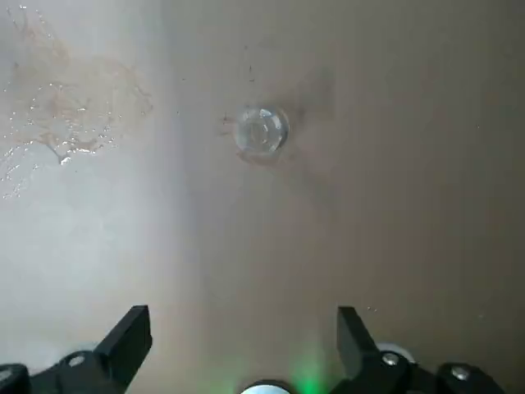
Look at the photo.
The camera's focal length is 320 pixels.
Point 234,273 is 0.0 centimetres above the table.
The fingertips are 43.9 centimetres off the table.
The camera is 57.9 centimetres above the table.
